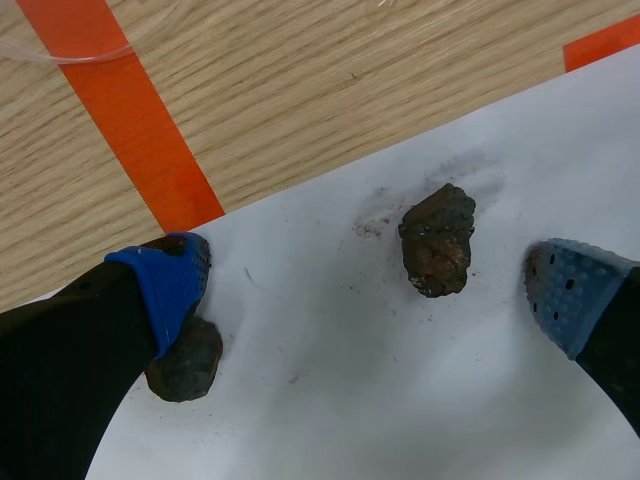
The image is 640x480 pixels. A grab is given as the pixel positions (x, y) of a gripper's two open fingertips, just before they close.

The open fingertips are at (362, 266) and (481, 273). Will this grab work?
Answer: Yes

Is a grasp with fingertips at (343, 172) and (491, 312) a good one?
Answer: Yes

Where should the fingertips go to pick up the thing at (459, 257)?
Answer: [[357, 232], [497, 238]]

